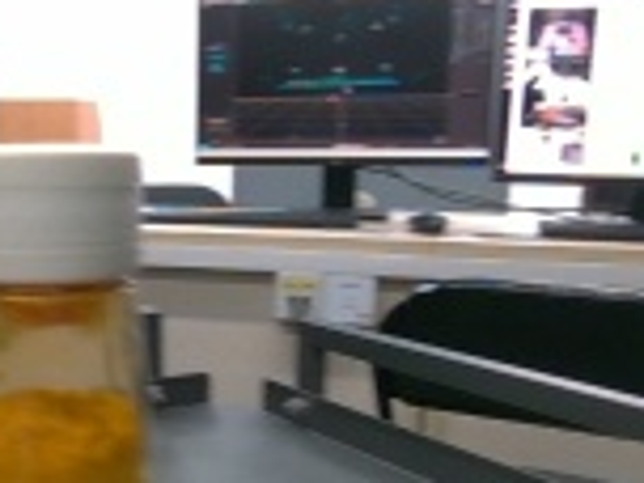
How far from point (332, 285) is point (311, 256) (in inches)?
2.55

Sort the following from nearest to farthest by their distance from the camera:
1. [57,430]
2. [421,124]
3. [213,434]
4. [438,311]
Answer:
[57,430]
[213,434]
[438,311]
[421,124]

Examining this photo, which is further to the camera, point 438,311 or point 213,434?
point 438,311

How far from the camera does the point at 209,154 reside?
6.694 feet

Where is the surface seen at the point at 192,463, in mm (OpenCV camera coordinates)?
(-56, 97, 395)

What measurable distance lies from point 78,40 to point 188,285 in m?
2.92

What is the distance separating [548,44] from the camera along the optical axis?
187.7 centimetres

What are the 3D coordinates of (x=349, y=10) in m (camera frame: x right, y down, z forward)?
(0.046, -0.467, 1.986)

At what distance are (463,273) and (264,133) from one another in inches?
23.34

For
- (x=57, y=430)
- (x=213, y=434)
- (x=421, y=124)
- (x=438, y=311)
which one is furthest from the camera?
(x=421, y=124)

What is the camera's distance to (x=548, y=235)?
69.45 inches

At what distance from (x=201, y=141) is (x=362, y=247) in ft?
1.79

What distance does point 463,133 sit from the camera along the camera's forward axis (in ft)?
6.45

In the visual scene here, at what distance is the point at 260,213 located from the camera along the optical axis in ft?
6.50

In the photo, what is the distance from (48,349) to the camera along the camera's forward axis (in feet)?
0.77

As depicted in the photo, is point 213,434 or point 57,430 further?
point 213,434

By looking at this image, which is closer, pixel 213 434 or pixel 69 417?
pixel 69 417

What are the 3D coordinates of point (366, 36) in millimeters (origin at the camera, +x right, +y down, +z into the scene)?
(80, -414, 1984)

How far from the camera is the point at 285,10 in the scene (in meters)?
2.00

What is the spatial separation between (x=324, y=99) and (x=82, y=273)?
1.79m

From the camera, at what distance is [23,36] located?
4.34 m

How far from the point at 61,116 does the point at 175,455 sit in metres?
3.94

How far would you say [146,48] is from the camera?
426.4cm
